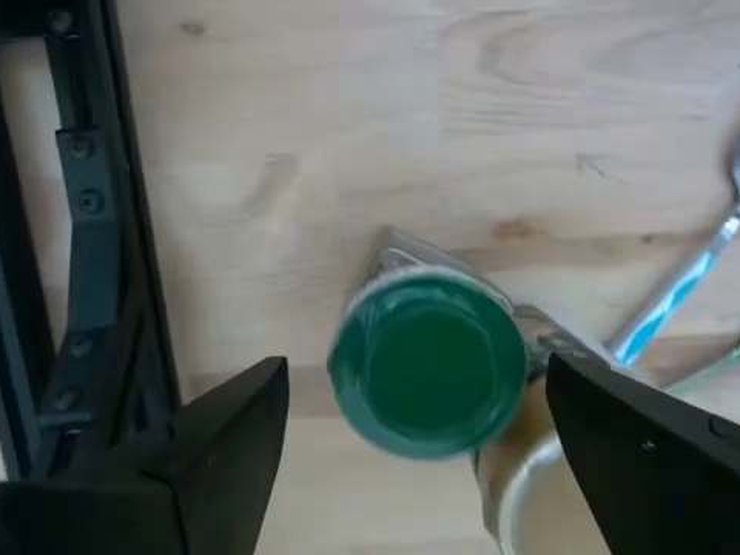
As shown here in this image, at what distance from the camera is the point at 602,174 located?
0.22m

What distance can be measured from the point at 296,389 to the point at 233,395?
163 mm

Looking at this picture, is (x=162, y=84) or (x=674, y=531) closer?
(x=674, y=531)

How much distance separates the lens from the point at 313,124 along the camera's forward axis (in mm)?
217

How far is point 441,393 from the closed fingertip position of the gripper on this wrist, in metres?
0.02

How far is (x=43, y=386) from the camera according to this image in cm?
22.7

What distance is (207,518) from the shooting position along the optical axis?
67mm

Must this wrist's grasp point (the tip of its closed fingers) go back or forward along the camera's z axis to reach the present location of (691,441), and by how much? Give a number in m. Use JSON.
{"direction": "back", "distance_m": 0.044}

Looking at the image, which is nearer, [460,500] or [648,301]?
[648,301]

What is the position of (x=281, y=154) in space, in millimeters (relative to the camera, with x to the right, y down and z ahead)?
(-39, -54, 220)

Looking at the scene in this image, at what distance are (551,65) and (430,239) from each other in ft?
0.29

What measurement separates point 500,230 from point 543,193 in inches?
0.96

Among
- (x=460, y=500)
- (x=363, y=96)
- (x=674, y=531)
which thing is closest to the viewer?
(x=674, y=531)

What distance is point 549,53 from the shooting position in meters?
0.21

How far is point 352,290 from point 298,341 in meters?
0.04

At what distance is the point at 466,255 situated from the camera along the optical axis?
226 millimetres

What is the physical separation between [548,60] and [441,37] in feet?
0.15

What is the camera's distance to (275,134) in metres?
0.22

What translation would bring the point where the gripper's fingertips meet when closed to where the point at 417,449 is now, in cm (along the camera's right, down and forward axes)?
(0.2, 2.3, 1.4)

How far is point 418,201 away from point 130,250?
0.411 ft

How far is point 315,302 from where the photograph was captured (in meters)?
0.23

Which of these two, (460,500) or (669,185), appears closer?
(669,185)

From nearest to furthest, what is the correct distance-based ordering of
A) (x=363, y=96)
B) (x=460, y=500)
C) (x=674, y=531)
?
(x=674, y=531), (x=363, y=96), (x=460, y=500)

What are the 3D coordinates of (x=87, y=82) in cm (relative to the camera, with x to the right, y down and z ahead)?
(-11.3, -7.8, 19.7)

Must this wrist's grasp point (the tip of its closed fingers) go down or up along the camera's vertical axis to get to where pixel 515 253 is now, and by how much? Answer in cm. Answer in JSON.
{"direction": "up", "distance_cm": 3.1}

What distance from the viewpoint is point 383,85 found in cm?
21.3

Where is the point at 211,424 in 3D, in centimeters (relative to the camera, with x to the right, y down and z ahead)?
(-2.3, 2.1, 7.2)
